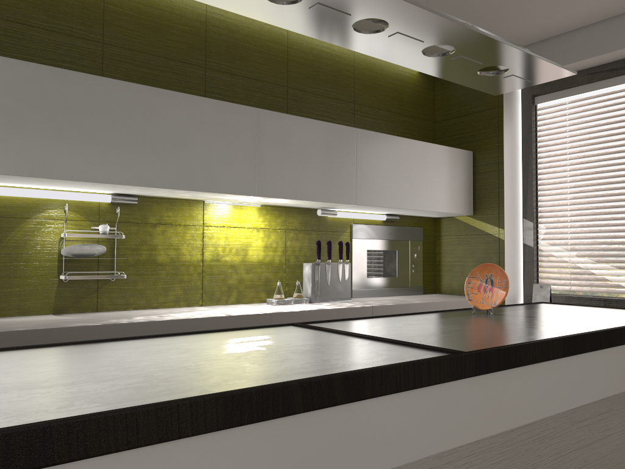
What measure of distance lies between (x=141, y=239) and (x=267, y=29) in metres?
1.39

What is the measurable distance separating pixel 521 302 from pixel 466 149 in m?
1.09

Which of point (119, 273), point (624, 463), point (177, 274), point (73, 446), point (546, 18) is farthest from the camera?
point (546, 18)

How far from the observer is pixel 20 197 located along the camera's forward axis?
2286 millimetres

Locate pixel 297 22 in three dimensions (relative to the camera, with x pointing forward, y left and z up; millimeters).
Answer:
(1486, 41, 582)

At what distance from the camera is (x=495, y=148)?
3.54 m

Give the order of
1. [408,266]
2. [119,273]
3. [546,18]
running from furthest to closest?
1. [408,266]
2. [546,18]
3. [119,273]

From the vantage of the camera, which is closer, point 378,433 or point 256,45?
point 378,433

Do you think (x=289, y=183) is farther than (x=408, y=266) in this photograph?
No

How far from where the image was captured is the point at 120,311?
2.49 meters

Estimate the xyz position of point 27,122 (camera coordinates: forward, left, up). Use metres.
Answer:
(2.01, 1.06, 0.42)

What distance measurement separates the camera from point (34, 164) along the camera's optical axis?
2.02 m

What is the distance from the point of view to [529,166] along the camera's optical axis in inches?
139

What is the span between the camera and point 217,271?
284 cm

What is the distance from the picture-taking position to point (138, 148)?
226 centimetres

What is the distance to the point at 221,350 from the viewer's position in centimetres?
122

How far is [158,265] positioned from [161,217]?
0.23m

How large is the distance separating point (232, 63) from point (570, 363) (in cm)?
225

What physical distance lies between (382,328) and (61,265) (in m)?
1.52

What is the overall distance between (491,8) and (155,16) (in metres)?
1.74

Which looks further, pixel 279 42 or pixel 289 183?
pixel 279 42

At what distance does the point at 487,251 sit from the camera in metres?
3.56

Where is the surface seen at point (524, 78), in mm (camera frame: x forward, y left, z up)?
(1939, -760, 559)
